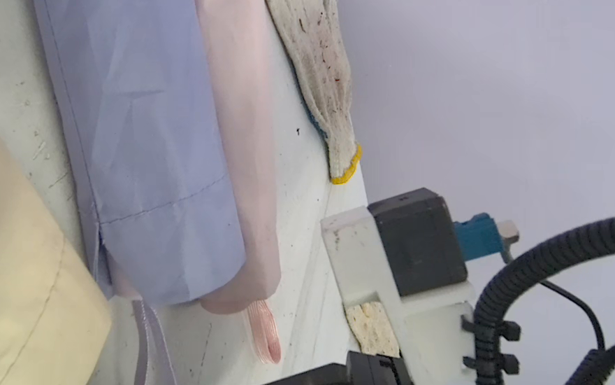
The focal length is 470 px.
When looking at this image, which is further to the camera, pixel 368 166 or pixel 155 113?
pixel 368 166

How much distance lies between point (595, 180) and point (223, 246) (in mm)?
497

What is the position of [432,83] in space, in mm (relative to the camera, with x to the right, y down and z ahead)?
(131, -115, 567)

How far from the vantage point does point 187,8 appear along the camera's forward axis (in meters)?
0.183

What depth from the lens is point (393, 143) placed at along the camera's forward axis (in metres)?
0.607

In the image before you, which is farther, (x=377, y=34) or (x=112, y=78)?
(x=377, y=34)

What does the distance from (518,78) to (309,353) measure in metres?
0.349

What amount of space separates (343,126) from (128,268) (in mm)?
334

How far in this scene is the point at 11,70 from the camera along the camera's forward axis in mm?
151

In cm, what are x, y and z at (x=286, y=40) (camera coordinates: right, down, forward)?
(-2.0, -11.4, 37.7)

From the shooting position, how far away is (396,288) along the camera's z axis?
190 millimetres

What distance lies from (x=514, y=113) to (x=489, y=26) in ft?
0.298

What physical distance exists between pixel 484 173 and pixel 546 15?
0.164 m

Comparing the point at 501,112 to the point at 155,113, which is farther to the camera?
the point at 501,112

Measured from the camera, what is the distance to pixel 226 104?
0.218 m

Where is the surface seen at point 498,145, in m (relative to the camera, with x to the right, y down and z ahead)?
(0.200, -0.050, 0.577)

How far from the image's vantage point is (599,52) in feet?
1.698

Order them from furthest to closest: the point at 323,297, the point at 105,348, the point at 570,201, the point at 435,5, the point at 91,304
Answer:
the point at 570,201 > the point at 435,5 > the point at 323,297 > the point at 105,348 > the point at 91,304

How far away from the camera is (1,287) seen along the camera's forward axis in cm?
11.0

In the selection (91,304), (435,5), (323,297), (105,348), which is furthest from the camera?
(435,5)

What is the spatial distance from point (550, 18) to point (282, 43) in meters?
0.286

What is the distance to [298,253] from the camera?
0.381 metres

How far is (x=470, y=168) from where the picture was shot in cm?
59.5
